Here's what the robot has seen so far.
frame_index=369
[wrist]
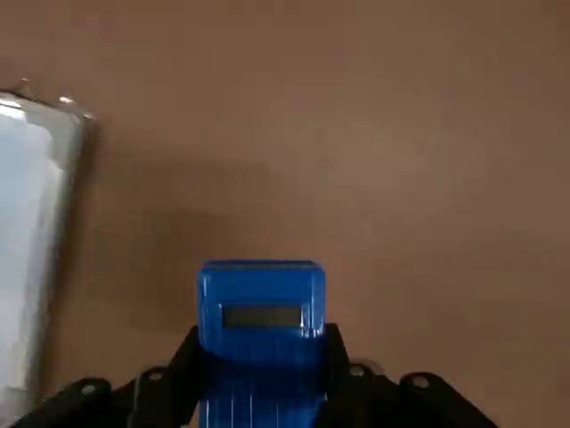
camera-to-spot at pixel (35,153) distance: 27.9 centimeters.
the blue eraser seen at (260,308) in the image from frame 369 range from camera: 12.8 centimeters.
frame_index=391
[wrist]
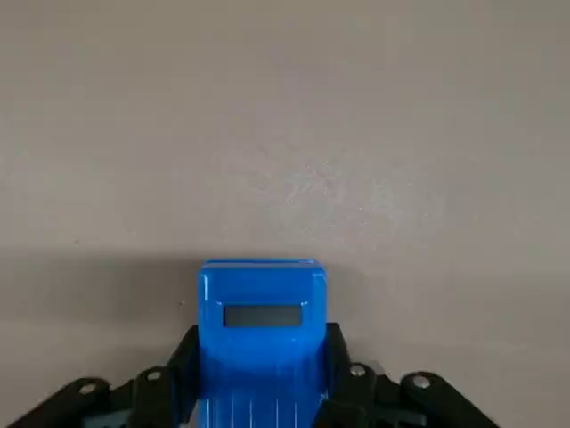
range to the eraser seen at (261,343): 12.8 centimeters.
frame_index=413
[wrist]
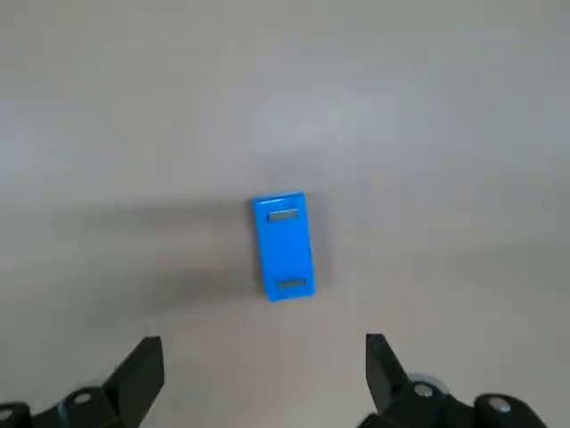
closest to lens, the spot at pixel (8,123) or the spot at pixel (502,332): The spot at pixel (8,123).
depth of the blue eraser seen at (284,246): 36.3 centimeters.
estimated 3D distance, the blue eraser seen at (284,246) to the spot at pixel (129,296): 18.8 centimeters.
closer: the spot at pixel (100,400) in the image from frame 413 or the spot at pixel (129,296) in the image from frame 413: The spot at pixel (100,400) in the image from frame 413.
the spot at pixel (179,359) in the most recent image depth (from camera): 40.4 centimeters.
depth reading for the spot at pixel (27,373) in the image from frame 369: 31.6 centimeters.
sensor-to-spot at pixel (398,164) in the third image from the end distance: 31.4 centimeters.
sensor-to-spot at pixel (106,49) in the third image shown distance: 35.2 centimeters.
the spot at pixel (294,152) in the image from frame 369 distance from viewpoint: 30.6 centimeters.
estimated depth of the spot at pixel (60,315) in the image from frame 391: 16.4 centimeters.
